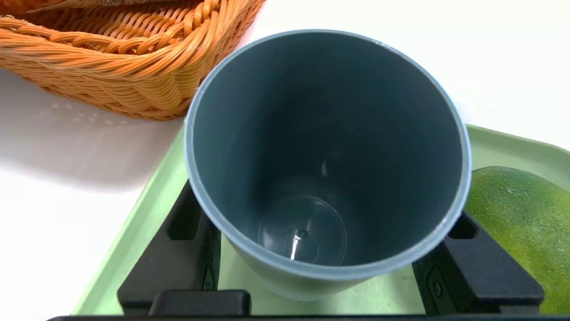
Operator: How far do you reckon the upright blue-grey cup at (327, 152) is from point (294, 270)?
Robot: 9.0 cm
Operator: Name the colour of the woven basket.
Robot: The woven basket is orange-brown.
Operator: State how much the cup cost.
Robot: I can't tell the cup's price from the photo.
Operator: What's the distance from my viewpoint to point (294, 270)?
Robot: 5.7 cm
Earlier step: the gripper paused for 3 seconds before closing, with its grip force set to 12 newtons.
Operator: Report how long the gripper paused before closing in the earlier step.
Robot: 3 seconds
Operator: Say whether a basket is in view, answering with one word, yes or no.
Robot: Yes
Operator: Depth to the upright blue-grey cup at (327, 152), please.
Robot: 14.1 cm
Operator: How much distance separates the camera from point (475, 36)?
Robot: 26.7 cm
